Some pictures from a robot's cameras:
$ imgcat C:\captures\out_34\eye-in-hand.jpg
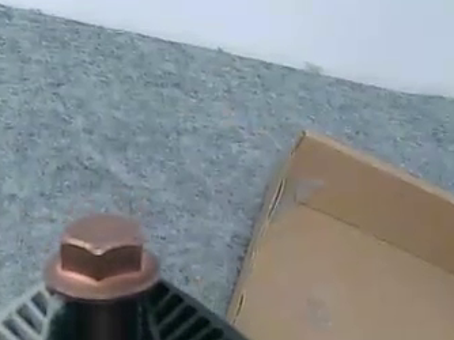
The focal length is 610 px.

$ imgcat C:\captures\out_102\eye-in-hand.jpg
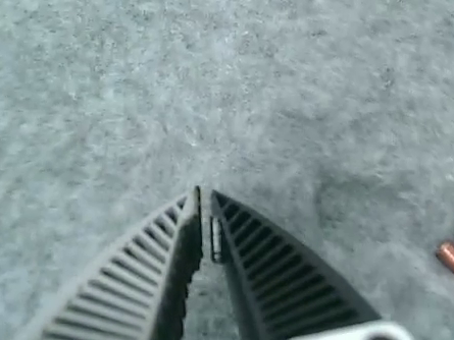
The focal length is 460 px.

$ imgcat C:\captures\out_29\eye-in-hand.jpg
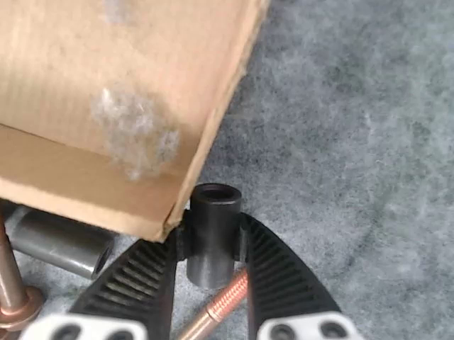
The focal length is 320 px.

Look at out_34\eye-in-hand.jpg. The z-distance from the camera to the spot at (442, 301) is 0.303 m.
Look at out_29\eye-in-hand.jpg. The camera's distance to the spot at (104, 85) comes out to 0.119 m.
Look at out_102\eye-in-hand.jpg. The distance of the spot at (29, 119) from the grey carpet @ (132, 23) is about 0.052 m.
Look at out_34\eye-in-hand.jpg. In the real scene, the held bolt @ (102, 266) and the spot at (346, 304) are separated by 0.191 m, point to point.
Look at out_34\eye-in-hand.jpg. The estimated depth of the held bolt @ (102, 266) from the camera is 0.108 m.
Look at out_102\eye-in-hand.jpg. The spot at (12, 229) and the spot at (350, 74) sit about 0.134 m from each other.
